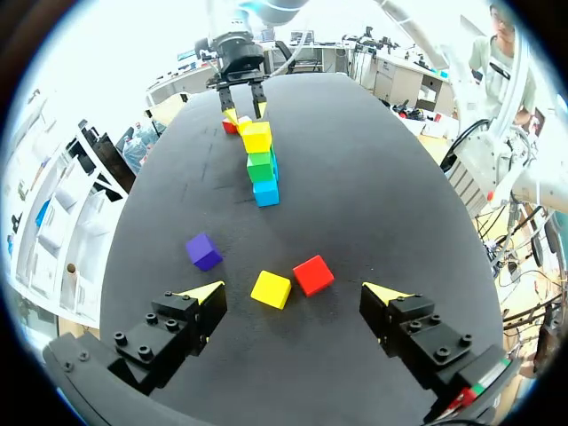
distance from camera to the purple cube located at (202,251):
19.6 cm
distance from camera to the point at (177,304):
6.3 cm
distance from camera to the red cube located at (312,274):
17.8 cm
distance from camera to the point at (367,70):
182.7 cm
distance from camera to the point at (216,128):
40.1 cm
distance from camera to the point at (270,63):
188.1 cm
